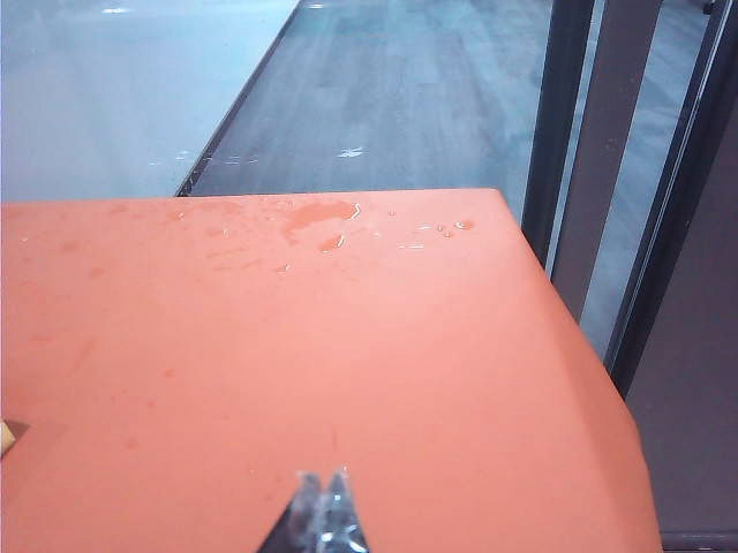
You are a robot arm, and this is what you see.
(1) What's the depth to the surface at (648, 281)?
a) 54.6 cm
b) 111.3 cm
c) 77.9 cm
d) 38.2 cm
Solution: a
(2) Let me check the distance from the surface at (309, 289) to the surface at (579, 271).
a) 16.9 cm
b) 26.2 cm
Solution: b
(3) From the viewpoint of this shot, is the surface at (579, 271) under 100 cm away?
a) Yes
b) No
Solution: a
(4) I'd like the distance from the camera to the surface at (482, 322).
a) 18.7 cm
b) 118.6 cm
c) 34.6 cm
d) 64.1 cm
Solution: c
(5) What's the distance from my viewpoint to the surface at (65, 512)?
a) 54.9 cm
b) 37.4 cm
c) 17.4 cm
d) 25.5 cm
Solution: d
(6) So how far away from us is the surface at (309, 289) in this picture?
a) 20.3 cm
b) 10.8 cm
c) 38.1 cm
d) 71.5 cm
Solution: c
